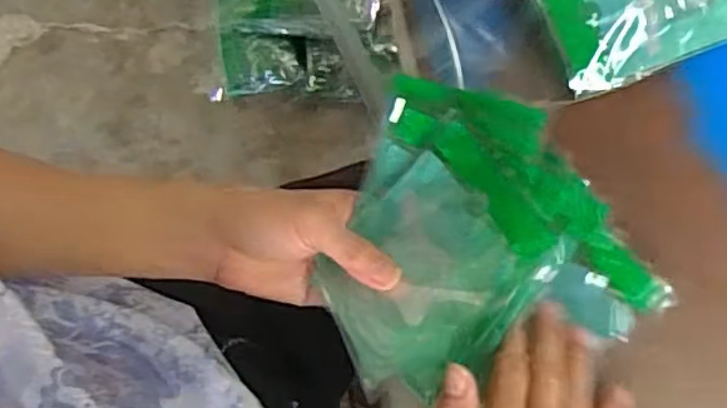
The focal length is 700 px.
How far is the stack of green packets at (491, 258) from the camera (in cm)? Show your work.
Opposite edges: (411, 77), (600, 340)
True size ~ 18.9 cm
Size in the image = sqrt((600 - 411)**2 + (340 - 77)**2) = 324 px
Distance = focal length * true size / size in the image = 700 * 18.9 / 324 = 40.8 cm
